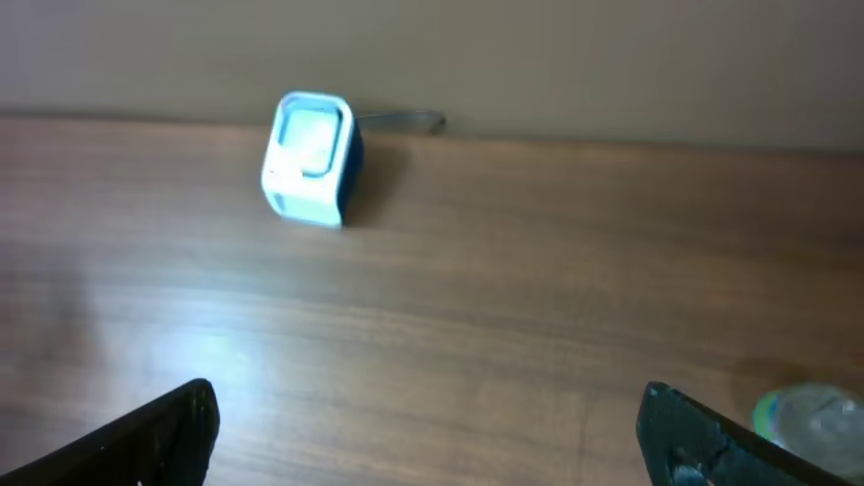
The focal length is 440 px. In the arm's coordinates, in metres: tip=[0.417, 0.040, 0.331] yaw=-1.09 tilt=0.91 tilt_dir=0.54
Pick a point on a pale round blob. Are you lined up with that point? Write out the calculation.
Pale round blob: pixel (809, 408)
Where the gripper would land, going straight down: (455, 454)
Gap right in the picture ≈ 0.290 m
Gap up in the picture ≈ 0.034 m
Picture right, in the arm's axes = (cos(yaw), sin(yaw)) = (cos(-1.09), sin(-1.09)) = (0.462, -0.887)
Picture up, in the arm's axes = (-sin(yaw), cos(yaw)) = (0.887, 0.462)
Move = gap right × picture right + gap up × picture up = 0.290 × (0.462, -0.887) + 0.034 × (0.887, 0.462) = (0.164, -0.242) m
Goal = tip + move = (0.417, 0.040) + (0.164, -0.242) = (0.581, -0.202) m
Length of the move = √(0.164² + (-0.242)²) = 0.292 m
Lined up (within 0.02 m)? 0.292 ≥ 0.02, so no
